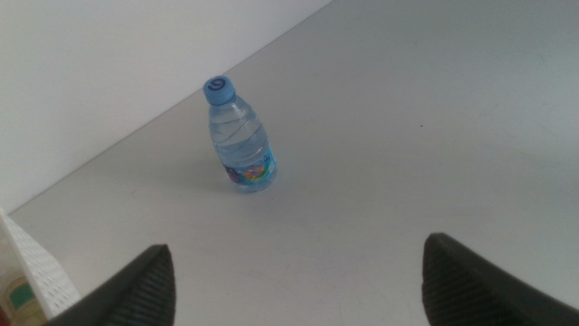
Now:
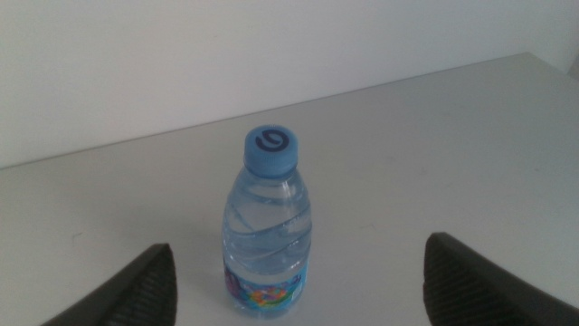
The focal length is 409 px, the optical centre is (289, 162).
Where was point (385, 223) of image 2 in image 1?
[318, 113]
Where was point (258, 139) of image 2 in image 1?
[209, 86]
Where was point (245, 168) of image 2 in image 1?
[210, 105]
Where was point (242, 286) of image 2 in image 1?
[238, 172]
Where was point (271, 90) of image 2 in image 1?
[217, 57]
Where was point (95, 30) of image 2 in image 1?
[89, 63]
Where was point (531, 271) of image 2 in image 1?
[413, 106]
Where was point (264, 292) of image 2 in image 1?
[251, 171]
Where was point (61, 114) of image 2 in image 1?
[90, 126]
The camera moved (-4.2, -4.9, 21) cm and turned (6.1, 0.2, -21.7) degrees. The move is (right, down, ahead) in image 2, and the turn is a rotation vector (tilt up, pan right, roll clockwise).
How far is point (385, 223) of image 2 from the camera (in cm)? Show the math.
Match in image 1: (318, 113)
Lens distortion: small
Without the rotation = (318, 113) rotated by (-6.1, -0.2, 21.7) degrees = (324, 170)
Disparity in x = 324 - 385 = -61 px
Pixels from centre = 324 - 289 = 35 px
Depth = (focal length * move right - pixels from centre * move ahead) / disparity = (409 * (-4.2) - 35 * 21) / (-61) = (-1717.8 - 735) / (-61) = -2452.8 / (-61) = 40.2 cm
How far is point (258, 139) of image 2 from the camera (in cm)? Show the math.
Match in image 1: (209, 86)
Lens distortion: small
Without the rotation = (209, 86) rotated by (-6.1, -0.2, 21.7) degrees = (234, 105)
Disparity in y = 105 - 139 = -34 px
Pixels from centre = 105 - 162 = -57 px
Depth = (focal length * move down - pixels from centre * move ahead) / disparity = (409 * (-4.9) - (-57) * 21) / (-34) = (-2004.1 - (-1197)) / (-34) = -807.1 / (-34) = 23.7 cm
